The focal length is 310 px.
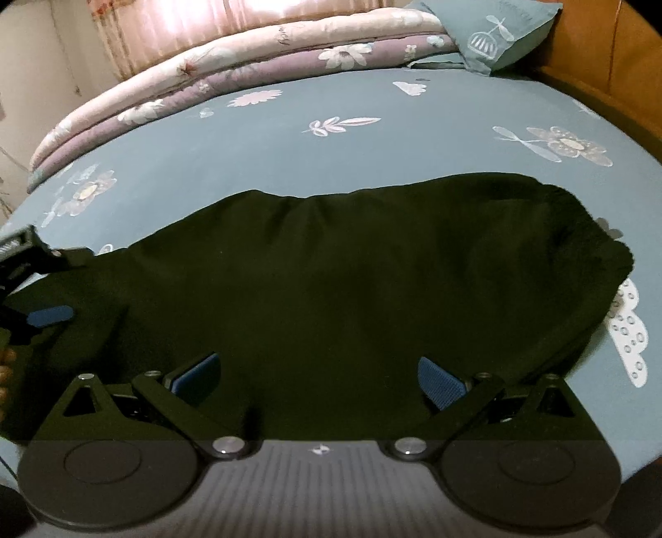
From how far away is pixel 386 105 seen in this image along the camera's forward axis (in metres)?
0.50

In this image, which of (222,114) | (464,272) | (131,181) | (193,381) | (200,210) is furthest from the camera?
(222,114)

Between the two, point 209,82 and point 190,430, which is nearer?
point 190,430

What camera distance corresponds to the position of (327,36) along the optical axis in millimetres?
733

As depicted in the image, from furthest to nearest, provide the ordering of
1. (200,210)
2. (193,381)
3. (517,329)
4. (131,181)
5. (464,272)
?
(131,181) > (200,210) > (464,272) > (517,329) > (193,381)

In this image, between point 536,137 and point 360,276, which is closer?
point 360,276

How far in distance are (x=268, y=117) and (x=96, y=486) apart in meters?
0.64

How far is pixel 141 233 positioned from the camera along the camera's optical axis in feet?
1.12

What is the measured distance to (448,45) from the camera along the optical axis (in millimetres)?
714

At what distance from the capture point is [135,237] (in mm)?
338

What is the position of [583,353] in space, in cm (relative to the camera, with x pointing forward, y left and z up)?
(15.4, -18.3, -4.7)

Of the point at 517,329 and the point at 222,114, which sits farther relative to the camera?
the point at 222,114

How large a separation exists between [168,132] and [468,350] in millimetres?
816

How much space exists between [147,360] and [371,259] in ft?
0.62

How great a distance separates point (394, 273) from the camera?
0.717ft

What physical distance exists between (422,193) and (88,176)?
815mm

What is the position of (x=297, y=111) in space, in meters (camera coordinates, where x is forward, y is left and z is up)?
(0.546, 0.049, 0.347)

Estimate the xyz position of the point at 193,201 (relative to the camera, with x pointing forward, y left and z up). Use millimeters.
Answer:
(366, 167, 109)

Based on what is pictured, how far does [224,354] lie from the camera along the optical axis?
201mm

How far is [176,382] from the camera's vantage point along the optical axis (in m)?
0.09

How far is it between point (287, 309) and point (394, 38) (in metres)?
1.00

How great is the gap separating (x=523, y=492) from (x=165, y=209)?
0.44m

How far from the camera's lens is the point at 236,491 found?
1.77 inches
